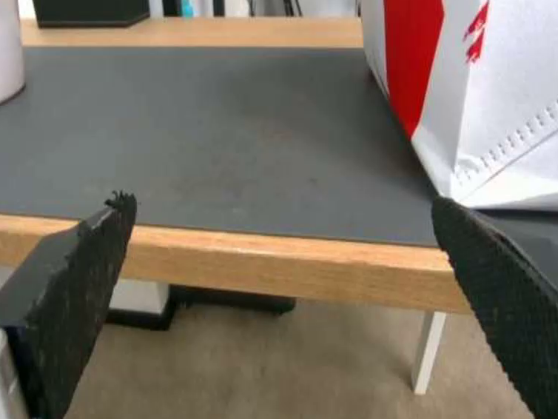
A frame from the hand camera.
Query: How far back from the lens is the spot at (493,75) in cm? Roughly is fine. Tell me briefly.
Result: The scene depth at the spot at (493,75) is 20 centimetres.
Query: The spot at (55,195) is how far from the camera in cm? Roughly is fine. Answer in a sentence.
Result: From where the picture was taken, the spot at (55,195) is about 25 centimetres away.
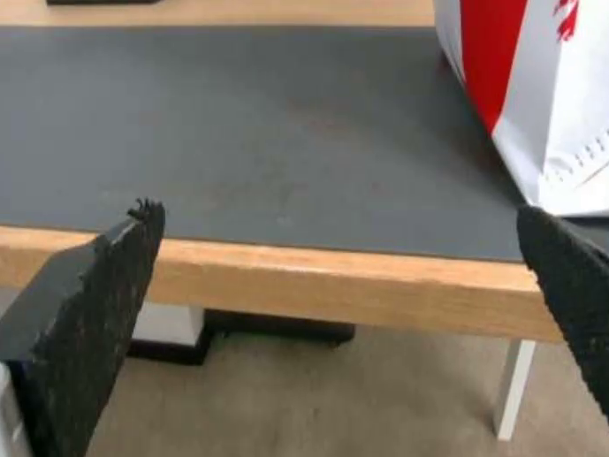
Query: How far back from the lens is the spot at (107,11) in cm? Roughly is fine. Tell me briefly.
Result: The scene depth at the spot at (107,11) is 69 centimetres.
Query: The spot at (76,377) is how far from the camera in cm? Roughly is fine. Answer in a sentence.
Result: From where the picture was taken, the spot at (76,377) is about 8 centimetres away.
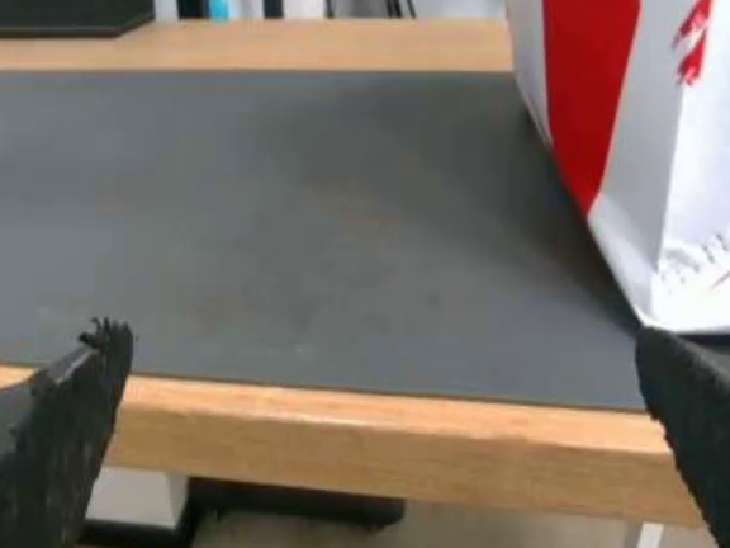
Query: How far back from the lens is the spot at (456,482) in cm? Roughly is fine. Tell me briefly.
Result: The scene depth at the spot at (456,482) is 21 centimetres.
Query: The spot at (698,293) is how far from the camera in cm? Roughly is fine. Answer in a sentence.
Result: From where the picture was taken, the spot at (698,293) is about 22 centimetres away.
